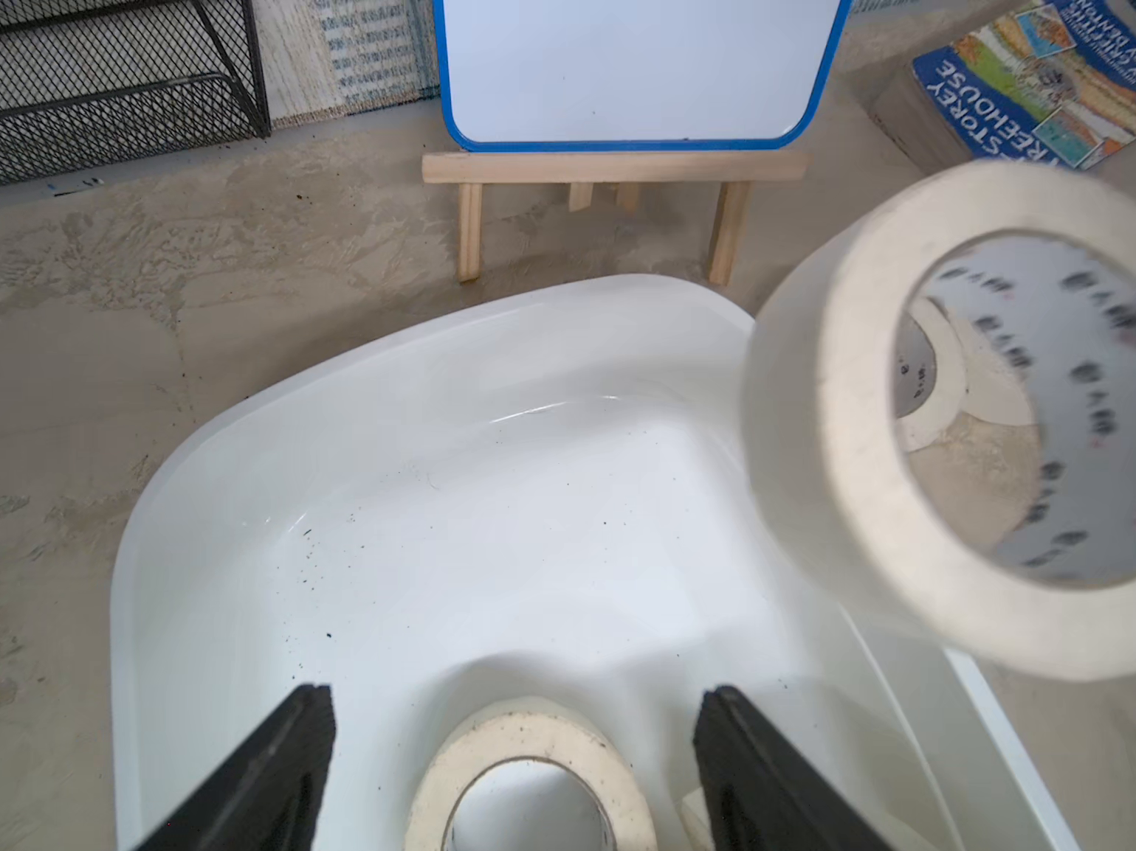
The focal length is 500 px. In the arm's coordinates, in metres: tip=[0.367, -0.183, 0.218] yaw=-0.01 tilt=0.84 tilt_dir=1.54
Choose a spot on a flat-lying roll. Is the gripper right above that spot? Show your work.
Flat-lying roll: pixel (523, 734)
Where the gripper would land: (518, 660)
Offset right in the image ≈ 0.002 m
Offset up in the image ≈ -0.029 m
Image right, in the arm's axes = (cos(yaw), sin(yaw)) = (cos(-0.01), sin(-0.01)) = (1.000, -0.010)
Image up, in the arm's axes = (-sin(yaw), cos(yaw)) = (0.010, 1.000)
Move = offset right × image right + offset up × image up = 0.002 × (1.000, -0.010) + (-0.029) × (0.010, 1.000) = (0.002, -0.029) m
Goal = tip + move = (0.367, -0.183) + (0.002, -0.029) = (0.369, -0.212) m
Length of the move = √(0.002² + (-0.029)²) = 0.029 m
Lined up (within 0.02 m)? 0.029 ≥ 0.02, so no
